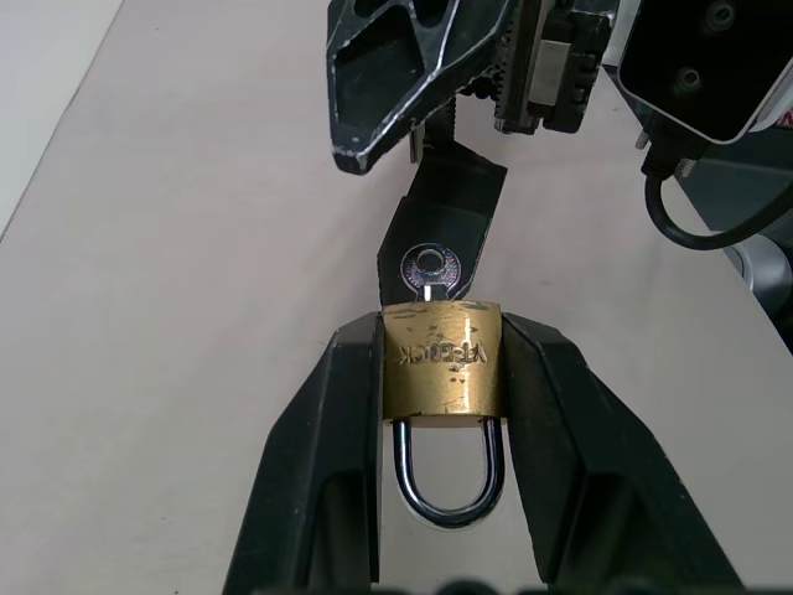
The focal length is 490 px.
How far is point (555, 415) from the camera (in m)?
0.069
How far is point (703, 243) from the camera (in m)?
0.169
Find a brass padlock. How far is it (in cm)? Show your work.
Pixel: (441, 343)
Opposite edges: (443, 301), (444, 415)
Span in the image = √((444 − 443)² + (415 − 301)²) = 114 px
Real span ≈ 2.2 cm
Distance = focal length × real span ÷ span in the image = 490 × 2.2 ÷ 114 = 9.5 cm
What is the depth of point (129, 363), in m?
0.200
